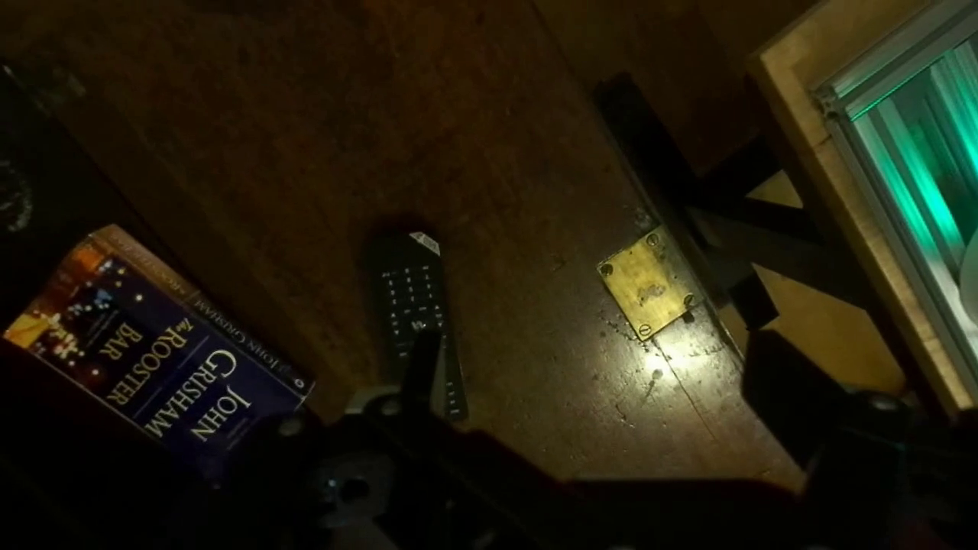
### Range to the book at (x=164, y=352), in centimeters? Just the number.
41.7

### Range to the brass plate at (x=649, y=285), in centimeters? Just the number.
47.3

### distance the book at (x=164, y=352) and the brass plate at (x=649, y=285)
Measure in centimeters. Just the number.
38.4

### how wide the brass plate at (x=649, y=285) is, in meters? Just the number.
0.066

